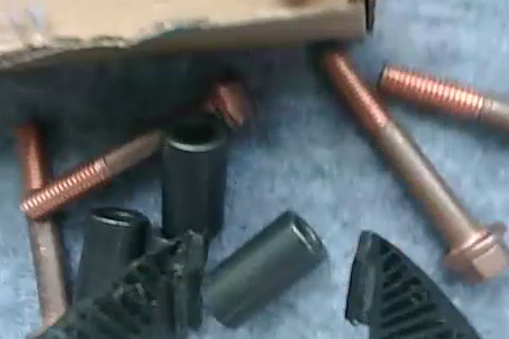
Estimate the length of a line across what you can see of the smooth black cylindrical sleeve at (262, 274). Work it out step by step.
Actual size ≈ 1.7 cm
Endpoints: (241, 246), (279, 296)
Apparent size = sqrt((279 - 241)^2 + (296 - 246)^2) = 63 px
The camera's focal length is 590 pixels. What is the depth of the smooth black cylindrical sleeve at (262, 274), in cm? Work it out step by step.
Depth = focal length * actual size / apparent size = 590 * 1.7 / 63 = 15.9 cm
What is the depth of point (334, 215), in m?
0.170
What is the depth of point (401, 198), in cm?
16.6
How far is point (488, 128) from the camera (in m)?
0.161
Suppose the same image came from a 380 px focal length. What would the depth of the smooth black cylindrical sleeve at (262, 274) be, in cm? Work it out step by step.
Depth = focal length * actual size / apparent size = 380 * 1.7 / 63 = 10.3 cm
